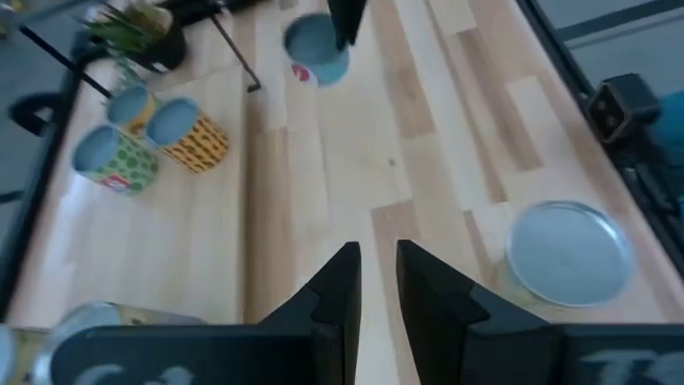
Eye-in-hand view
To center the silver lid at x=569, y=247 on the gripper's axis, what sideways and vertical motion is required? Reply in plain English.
In the gripper frame, pointing the fingers straight at the silver lid at x=569, y=247 calls for a shift of 12.8 cm right and 4.7 cm down.
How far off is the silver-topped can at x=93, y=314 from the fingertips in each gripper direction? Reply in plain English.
To touch the silver-topped can at x=93, y=314, the robot must shift its gripper 18.3 cm left, 10.1 cm down and 9.5 cm forward.
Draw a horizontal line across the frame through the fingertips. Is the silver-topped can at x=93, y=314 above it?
No.
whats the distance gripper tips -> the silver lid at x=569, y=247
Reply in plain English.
The distance from the fingertips to the silver lid at x=569, y=247 is 16.5 cm.
